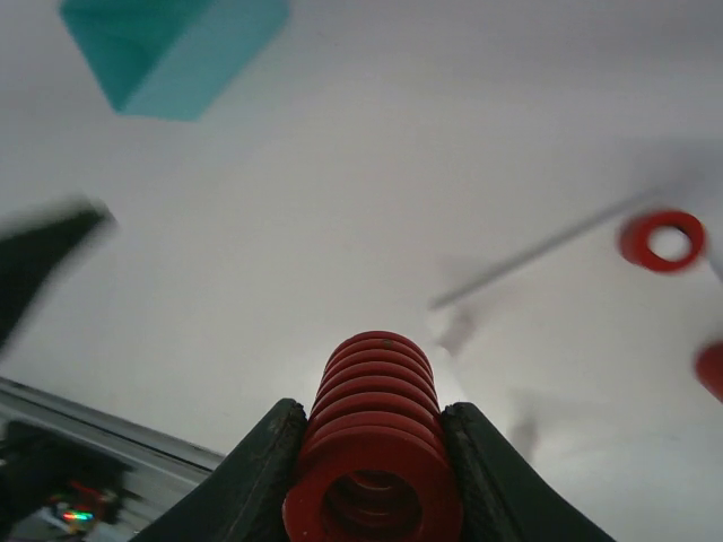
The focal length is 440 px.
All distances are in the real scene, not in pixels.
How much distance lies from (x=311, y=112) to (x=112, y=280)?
267mm

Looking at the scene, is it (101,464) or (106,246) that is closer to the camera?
(106,246)

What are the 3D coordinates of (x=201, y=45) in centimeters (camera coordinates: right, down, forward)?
(-11.2, -15.8, 30.4)

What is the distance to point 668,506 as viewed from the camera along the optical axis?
26.6 cm

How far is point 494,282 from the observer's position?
0.941 feet

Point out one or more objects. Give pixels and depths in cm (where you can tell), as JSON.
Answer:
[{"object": "large spring", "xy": [373, 390], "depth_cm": 9.8}, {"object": "teal block", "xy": [170, 45]}]

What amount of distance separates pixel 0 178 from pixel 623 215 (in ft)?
2.01

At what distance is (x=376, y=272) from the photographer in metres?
0.33

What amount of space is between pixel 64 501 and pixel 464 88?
559 millimetres

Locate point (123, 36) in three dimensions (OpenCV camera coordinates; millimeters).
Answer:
(-202, -199, 368)

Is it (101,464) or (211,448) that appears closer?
(211,448)

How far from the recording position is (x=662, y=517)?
26.8 cm

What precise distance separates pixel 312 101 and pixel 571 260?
0.22 m

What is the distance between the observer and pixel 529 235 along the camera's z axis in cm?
28.3

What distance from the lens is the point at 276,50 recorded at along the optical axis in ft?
1.12

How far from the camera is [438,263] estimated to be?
0.31 meters

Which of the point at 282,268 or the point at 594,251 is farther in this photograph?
the point at 282,268

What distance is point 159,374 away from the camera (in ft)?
1.39
